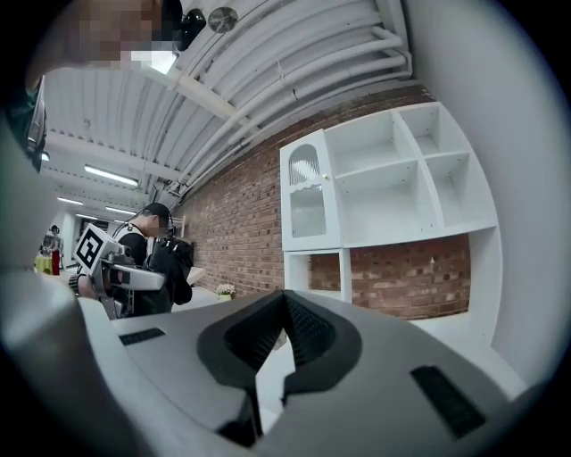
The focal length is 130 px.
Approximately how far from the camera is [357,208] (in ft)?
2.38

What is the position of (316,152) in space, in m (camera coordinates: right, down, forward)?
(0.157, -0.395, 0.644)

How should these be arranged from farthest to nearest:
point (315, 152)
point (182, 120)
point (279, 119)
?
point (182, 120)
point (279, 119)
point (315, 152)

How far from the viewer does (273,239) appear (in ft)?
3.71

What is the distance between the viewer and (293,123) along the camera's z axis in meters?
1.21

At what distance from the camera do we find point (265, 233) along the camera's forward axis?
1.19 m

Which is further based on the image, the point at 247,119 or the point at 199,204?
the point at 199,204

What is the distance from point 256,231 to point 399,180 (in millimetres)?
1148

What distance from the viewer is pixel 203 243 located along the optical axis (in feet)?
6.15

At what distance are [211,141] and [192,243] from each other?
1.77 m

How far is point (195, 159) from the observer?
1558mm

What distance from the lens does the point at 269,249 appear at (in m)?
1.14

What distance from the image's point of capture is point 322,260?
0.87 m

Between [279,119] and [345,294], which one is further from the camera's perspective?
[279,119]

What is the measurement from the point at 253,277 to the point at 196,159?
1.73 metres

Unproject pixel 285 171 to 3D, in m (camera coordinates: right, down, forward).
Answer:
(-0.002, -0.321, 0.743)

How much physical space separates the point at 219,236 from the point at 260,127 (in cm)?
140.4

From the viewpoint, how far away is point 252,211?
133.4 cm

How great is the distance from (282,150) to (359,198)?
56.0 cm

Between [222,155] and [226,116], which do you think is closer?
[226,116]

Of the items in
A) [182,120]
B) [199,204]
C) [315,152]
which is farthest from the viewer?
[199,204]

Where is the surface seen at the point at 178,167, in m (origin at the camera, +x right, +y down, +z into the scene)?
(-2.227, -1.247, 2.223)

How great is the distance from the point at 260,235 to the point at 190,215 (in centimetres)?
212.8
